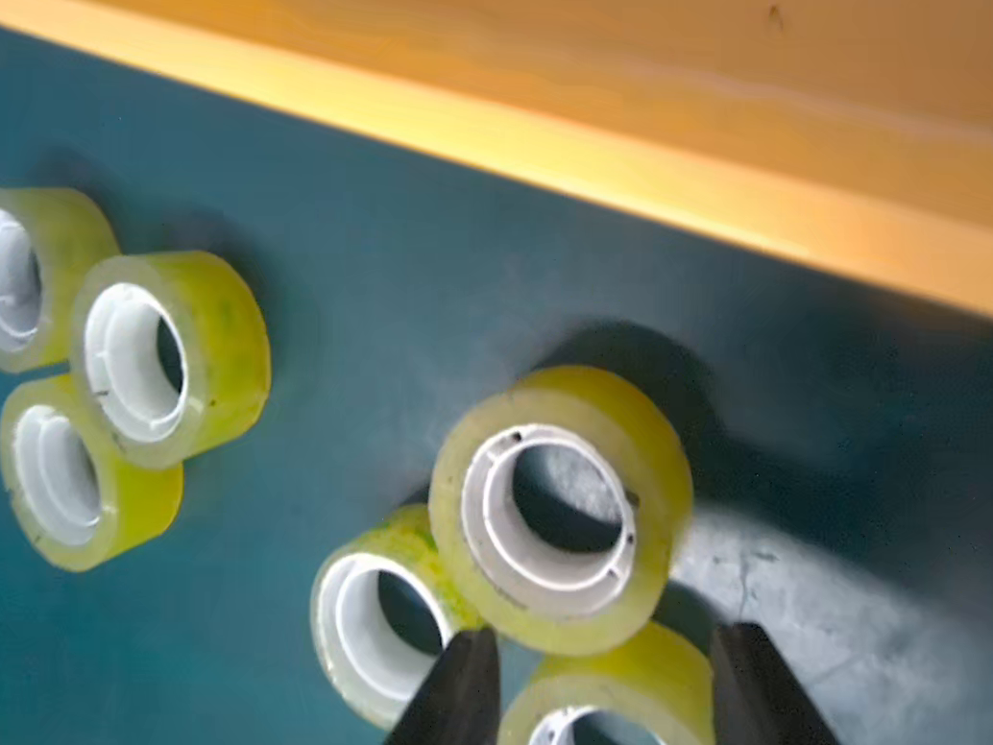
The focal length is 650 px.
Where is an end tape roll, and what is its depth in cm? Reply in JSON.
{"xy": [95, 503], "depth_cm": 17.6}
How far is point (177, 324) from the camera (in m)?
0.147
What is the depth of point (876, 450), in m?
0.114
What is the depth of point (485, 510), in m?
0.127
